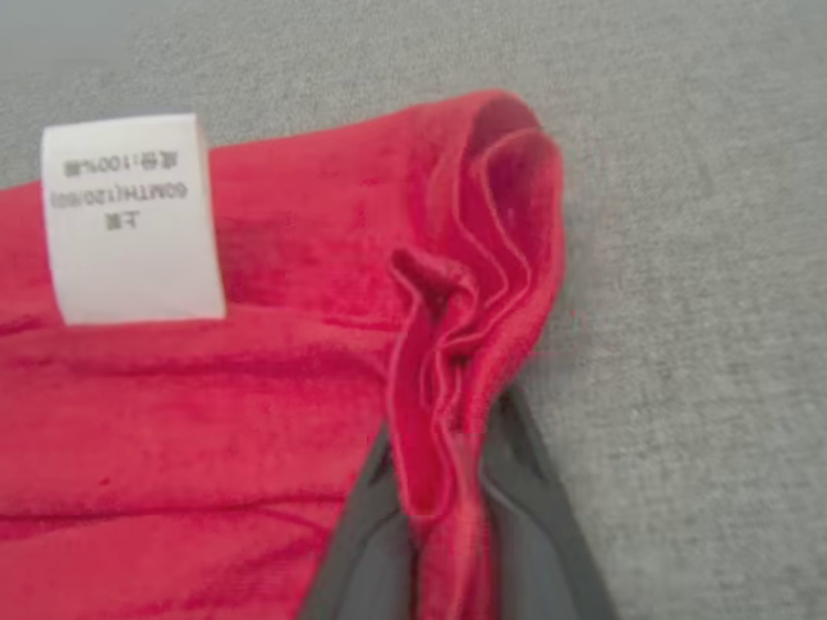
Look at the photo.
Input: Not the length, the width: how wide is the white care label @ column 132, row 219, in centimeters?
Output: Roughly 2.7 centimeters.
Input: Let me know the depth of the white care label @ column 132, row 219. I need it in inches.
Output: Roughly 3.9 inches.
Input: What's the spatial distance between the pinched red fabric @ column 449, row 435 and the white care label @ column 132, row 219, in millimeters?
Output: Best guess: 62 millimeters.
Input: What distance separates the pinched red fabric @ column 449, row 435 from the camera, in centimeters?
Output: About 8.2 centimeters from the camera.
